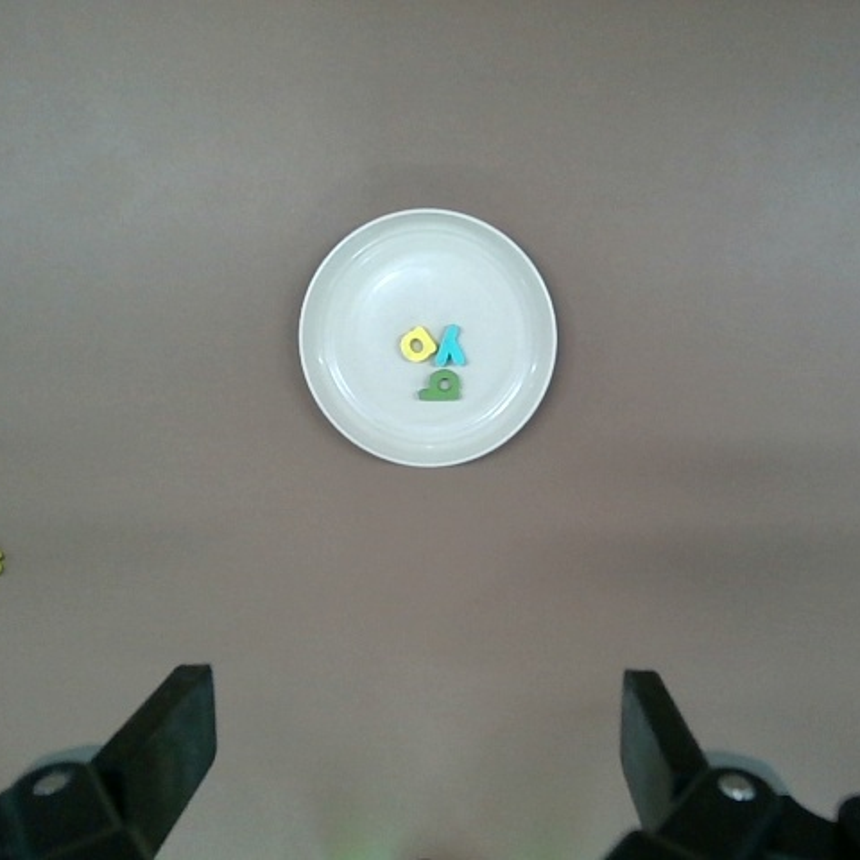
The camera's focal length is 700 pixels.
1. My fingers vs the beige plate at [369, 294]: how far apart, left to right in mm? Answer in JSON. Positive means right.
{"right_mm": -64}
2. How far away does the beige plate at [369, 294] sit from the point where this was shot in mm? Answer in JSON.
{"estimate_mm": 543}
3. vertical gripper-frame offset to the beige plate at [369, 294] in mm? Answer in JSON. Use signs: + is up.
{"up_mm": 123}
